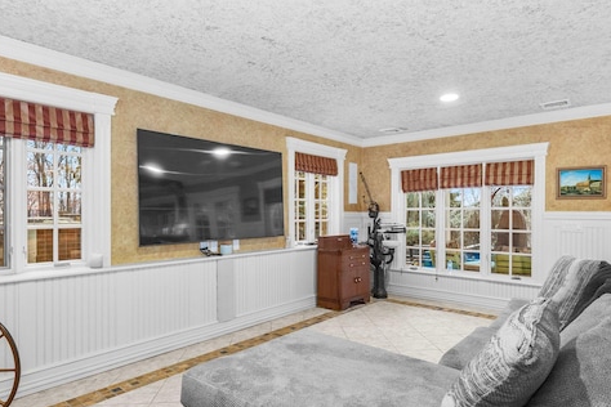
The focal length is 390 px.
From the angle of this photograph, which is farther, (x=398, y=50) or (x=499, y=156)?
(x=499, y=156)

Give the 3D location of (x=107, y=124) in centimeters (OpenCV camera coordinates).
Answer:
(-172, -68, 341)

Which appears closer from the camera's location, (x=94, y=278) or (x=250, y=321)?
(x=94, y=278)

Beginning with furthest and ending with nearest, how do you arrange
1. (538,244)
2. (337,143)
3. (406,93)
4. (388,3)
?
(337,143), (538,244), (406,93), (388,3)

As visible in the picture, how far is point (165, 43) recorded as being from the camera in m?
2.96

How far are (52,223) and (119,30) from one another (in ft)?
5.34

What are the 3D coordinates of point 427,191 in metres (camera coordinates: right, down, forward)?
(1.85, -0.17, 5.94)

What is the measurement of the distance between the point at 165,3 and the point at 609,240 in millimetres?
5014

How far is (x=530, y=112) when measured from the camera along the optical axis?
484cm

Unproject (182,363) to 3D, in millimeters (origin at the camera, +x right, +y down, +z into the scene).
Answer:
(-1064, 1389, 3245)

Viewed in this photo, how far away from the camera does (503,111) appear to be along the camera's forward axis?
4.77m

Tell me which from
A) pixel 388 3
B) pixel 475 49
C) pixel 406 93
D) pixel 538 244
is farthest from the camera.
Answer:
pixel 538 244

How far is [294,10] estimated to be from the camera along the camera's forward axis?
99.2 inches

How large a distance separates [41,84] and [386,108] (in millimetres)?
3393

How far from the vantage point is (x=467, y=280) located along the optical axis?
214 inches

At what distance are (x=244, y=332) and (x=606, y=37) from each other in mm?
4015

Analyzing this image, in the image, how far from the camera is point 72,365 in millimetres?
2920

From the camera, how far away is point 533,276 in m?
4.95

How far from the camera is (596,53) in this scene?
3.14m

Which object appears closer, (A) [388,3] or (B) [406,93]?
(A) [388,3]

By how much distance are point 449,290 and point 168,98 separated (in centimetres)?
447

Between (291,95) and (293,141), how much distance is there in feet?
3.51

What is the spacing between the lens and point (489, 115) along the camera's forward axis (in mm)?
4949
